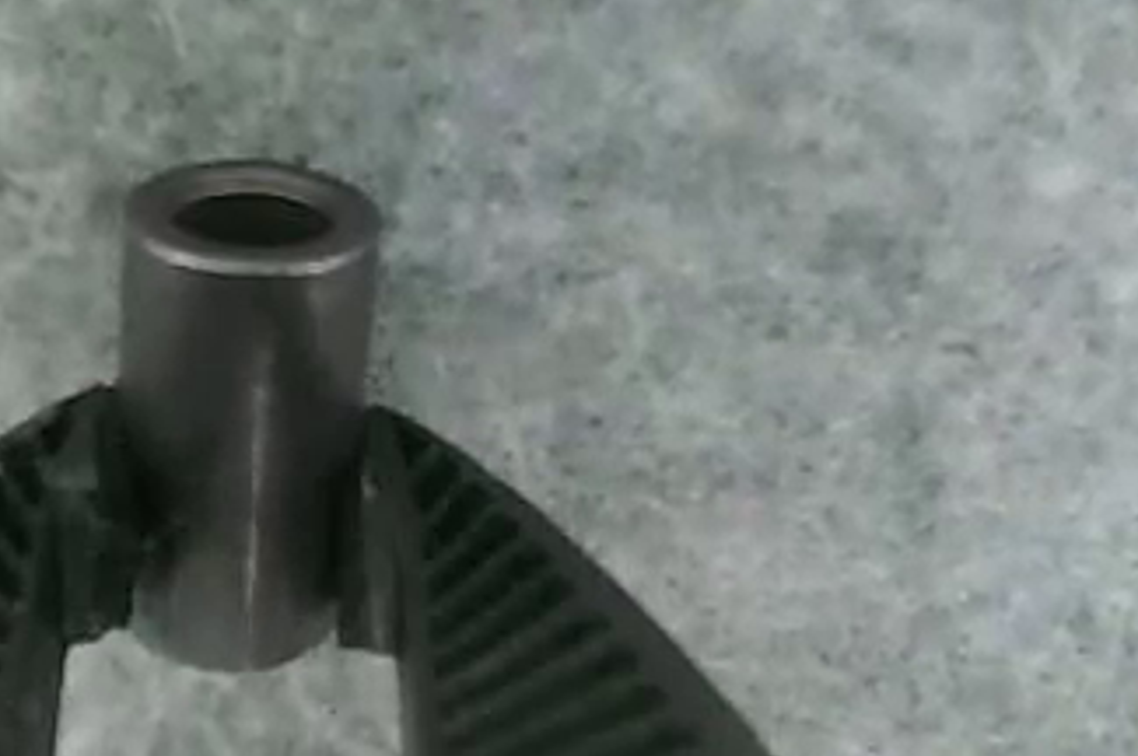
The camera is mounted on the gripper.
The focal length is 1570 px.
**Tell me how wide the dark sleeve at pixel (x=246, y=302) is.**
1.7 centimetres.

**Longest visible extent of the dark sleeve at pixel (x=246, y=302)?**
4.1 centimetres.

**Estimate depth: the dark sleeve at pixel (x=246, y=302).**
11.1 centimetres.

